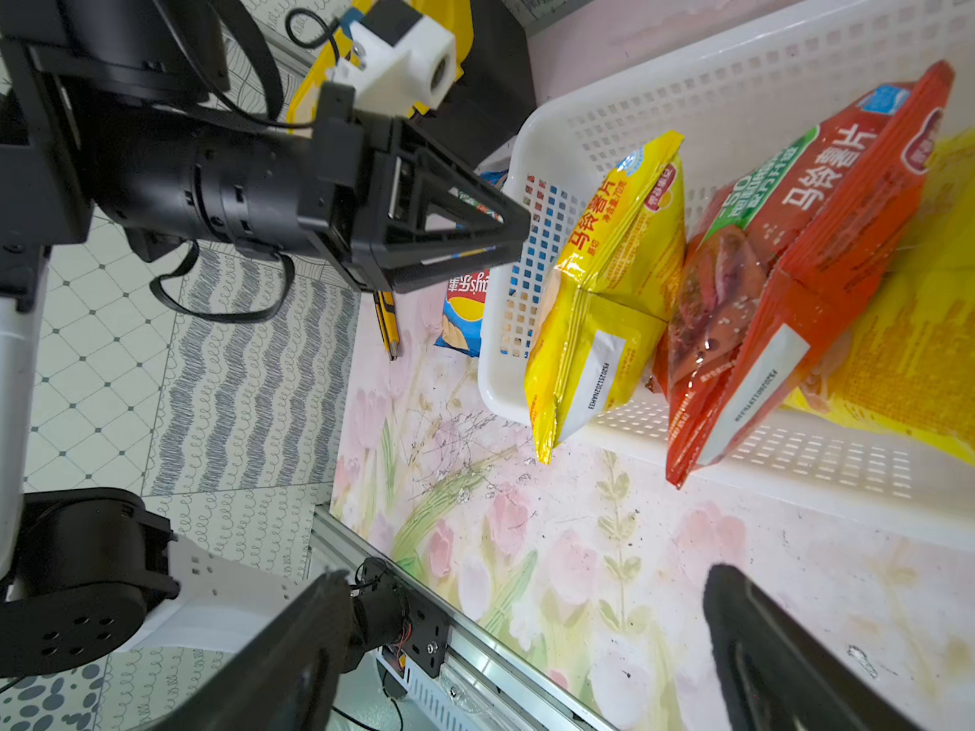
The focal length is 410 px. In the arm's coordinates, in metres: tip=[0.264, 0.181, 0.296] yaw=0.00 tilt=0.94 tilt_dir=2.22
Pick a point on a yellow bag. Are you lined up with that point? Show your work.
Yellow bag: pixel (608, 300)
Where the gripper would land if it went straight down: (767, 505)
Offset right in the picture ≈ -0.024 m
Offset up in the picture ≈ 0.100 m
Picture right, in the arm's axes = (cos(yaw), sin(yaw)) = (cos(0.00), sin(0.00)) = (1.000, 0.000)
Picture up, in the arm's axes = (-sin(yaw), cos(yaw)) = (0.000, 1.000)
Move = offset right * picture right + offset up * picture up = -0.024 * (1.000, 0.000) + 0.100 * (0.000, 1.000) = (-0.024, 0.100) m
Target = tip + move = (0.264, 0.181) + (-0.024, 0.100) = (0.240, 0.281) m
Distance to move = sqrt((-0.024)^2 + 0.100^2) = 0.103 m
Lined up (within 0.02 m)? 0.103 >= 0.02, so no
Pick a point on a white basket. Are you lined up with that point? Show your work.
White basket: pixel (758, 82)
Where the gripper would land if it went straight down: (767, 505)
Offset right in the picture ≈ 0.041 m (as if seen from straight overhead; perspective puts the point's pixel left of the landing spot)
Offset up in the picture ≈ 0.264 m
Picture right, in the arm's axes = (cos(yaw), sin(yaw)) = (cos(0.00), sin(0.00)) = (1.000, 0.000)
Picture up, in the arm's axes = (-sin(yaw), cos(yaw)) = (0.000, 1.000)
Move = offset right * picture right + offset up * picture up = 0.041 * (1.000, 0.000) + 0.264 * (0.000, 1.000) = (0.041, 0.264) m
Target = tip + move = (0.264, 0.181) + (0.041, 0.264) = (0.305, 0.445) m
Distance to move = sqrt(0.041^2 + 0.264^2) = 0.267 m
Lined up (within 0.02 m)? 0.267 >= 0.02, so no
